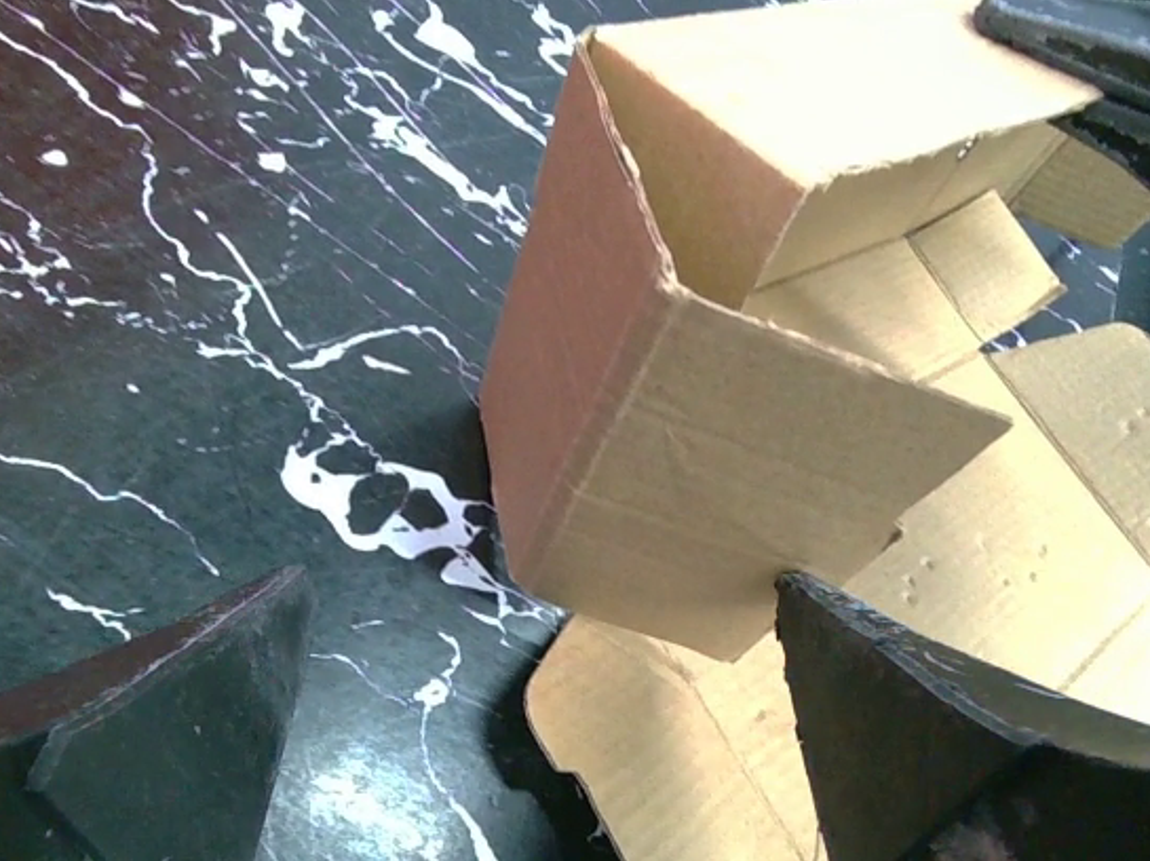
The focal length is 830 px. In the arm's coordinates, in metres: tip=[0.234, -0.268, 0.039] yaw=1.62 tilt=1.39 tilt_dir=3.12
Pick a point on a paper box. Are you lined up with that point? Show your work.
Paper box: pixel (760, 174)
Going straight down, the gripper lands at: (490, 647)
Gap right in the picture ≈ 0.009 m
Gap up in the picture ≈ 0.039 m
Picture right, in the arm's axes = (cos(yaw), sin(yaw)) = (cos(1.62), sin(1.62)) = (-0.049, 0.999)
Picture up, in the arm's axes = (-sin(yaw), cos(yaw)) = (-0.999, -0.049)
Move = gap right × picture right + gap up × picture up = 0.009 × (-0.049, 0.999) + 0.039 × (-0.999, -0.049) = (-0.039, 0.007) m
Target = tip + move = (0.234, -0.268) + (-0.039, 0.007) = (0.195, -0.261) m
Distance to move = √((-0.039)² + 0.007²) = 0.040 m
Lined up (within 0.02 m)? 0.040 ≥ 0.02, so no
